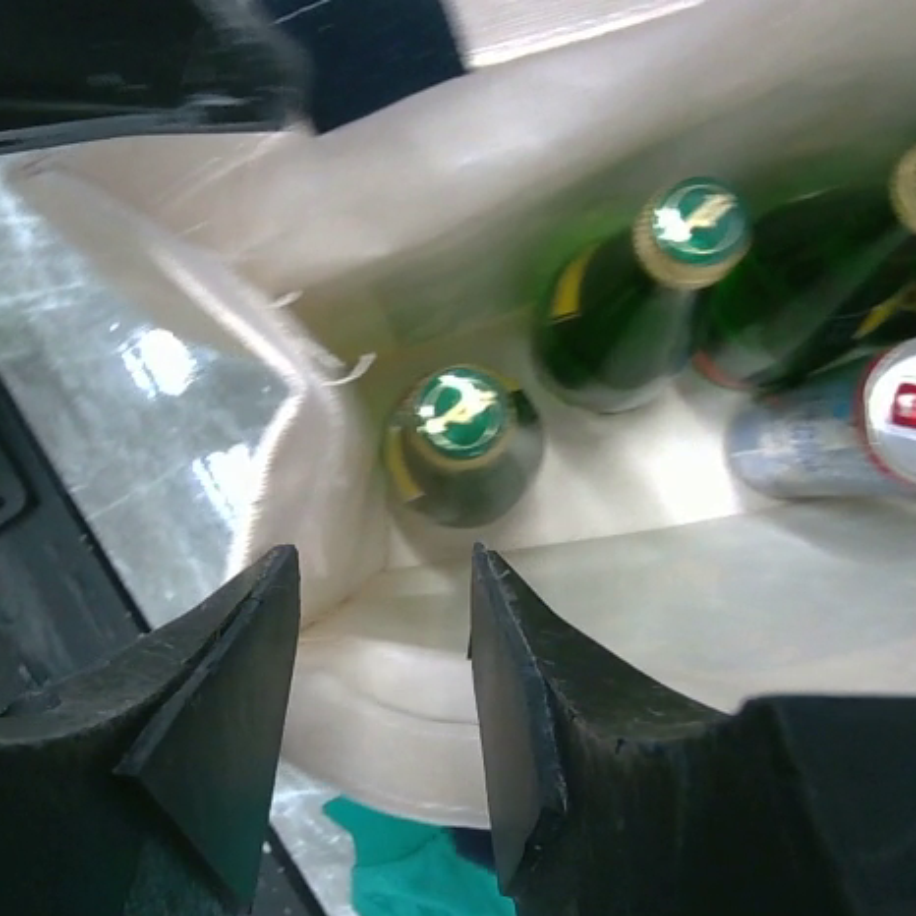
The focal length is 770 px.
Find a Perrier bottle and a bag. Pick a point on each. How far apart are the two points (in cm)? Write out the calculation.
Perrier bottle: pixel (614, 335), depth: about 26.9 cm
Bag: pixel (400, 236), depth: about 21.1 cm
Gap across the image: about 7.6 cm
Depth gap = 26.9 - 21.1 = 5.8 cm
Total distance = sqrt(gap across the image^2 + depth gap^2) = sqrt(7.6^2 + 5.8^2) = 9.6 cm
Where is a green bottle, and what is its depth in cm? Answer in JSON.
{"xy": [836, 256], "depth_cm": 25.3}
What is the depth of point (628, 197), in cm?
25.9
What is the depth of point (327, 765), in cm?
15.0
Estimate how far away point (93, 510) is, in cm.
40.7
